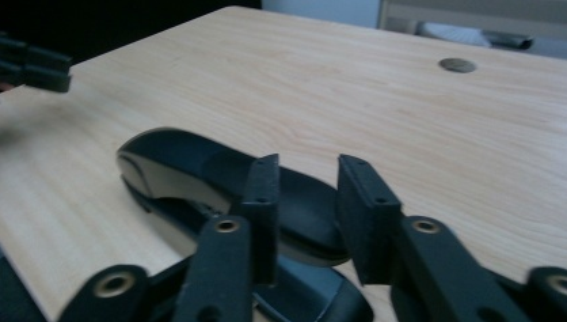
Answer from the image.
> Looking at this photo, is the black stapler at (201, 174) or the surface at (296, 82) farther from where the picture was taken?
the surface at (296, 82)
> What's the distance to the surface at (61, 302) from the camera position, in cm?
20cm.
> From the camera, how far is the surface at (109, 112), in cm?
Estimated at 39cm.
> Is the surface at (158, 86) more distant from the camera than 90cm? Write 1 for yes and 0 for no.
0
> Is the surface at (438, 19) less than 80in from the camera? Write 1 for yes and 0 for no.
1
